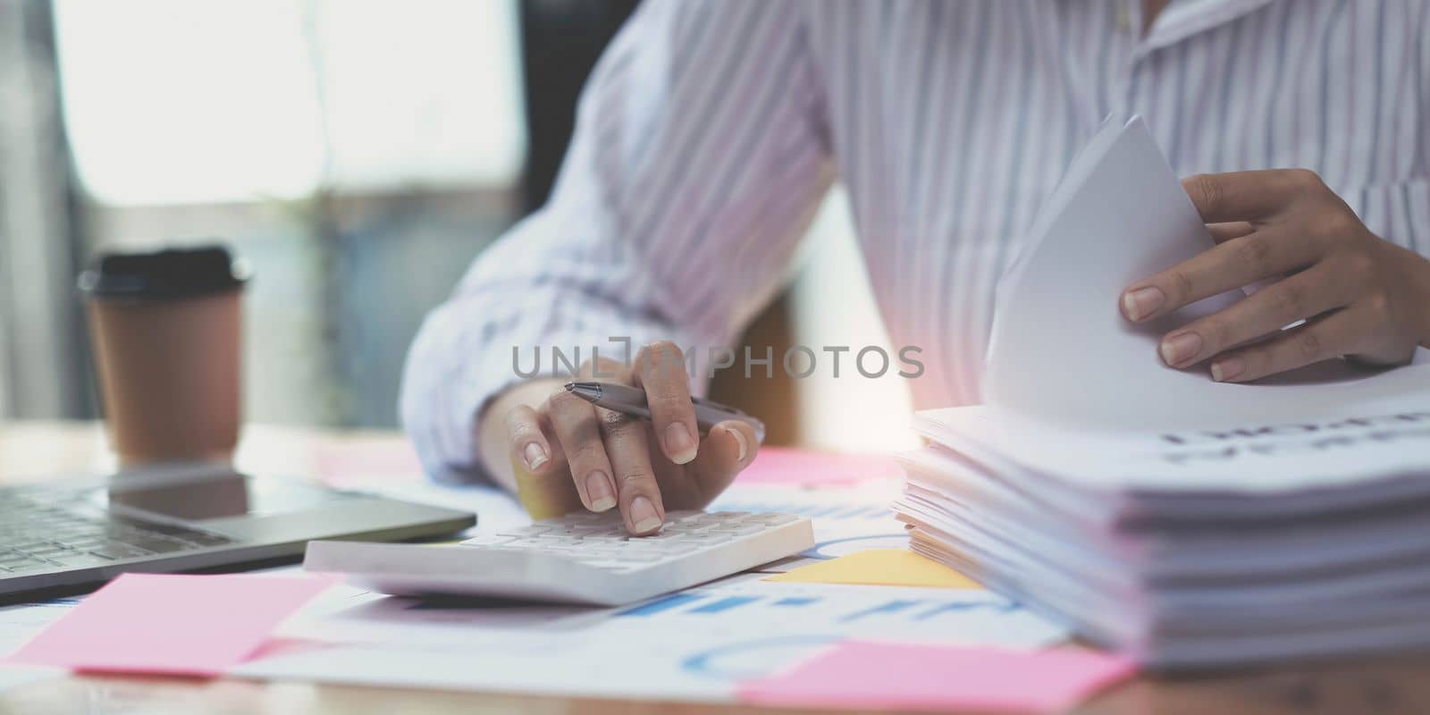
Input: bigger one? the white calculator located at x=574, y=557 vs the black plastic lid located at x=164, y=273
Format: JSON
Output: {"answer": "white calculator"}
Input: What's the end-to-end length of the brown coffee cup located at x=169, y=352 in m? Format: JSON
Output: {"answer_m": 0.121}
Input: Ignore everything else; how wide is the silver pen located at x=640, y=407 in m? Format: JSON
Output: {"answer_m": 0.011}
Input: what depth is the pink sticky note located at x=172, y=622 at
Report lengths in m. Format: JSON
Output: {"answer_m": 0.552}
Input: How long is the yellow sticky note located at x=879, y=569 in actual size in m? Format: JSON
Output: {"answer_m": 0.076}
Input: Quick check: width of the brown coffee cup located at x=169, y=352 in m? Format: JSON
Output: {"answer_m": 0.084}
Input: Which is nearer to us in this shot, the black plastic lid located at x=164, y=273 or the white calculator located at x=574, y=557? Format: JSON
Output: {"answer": "white calculator"}
